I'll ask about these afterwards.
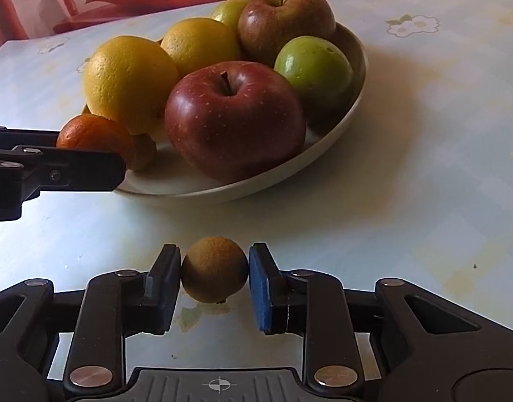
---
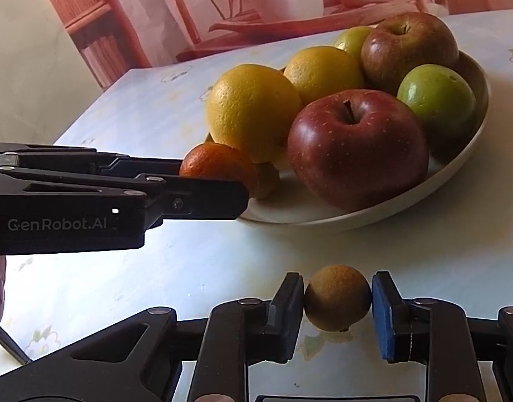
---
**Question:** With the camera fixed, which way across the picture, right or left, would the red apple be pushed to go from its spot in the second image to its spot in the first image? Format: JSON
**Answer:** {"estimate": "left"}

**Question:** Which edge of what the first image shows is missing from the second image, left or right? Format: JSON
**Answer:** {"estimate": "right"}

